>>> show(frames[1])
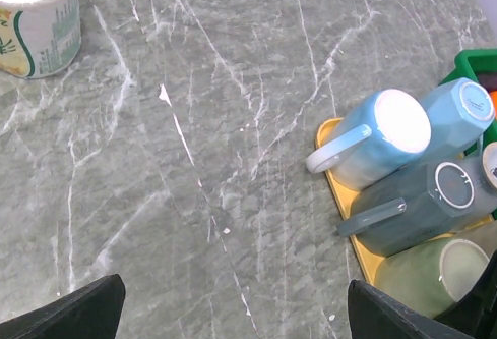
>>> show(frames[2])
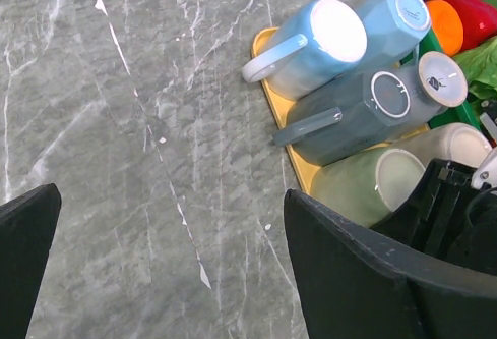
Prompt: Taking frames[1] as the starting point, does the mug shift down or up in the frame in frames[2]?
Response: up

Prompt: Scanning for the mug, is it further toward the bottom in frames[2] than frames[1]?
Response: no

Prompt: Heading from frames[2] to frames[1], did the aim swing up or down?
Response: up

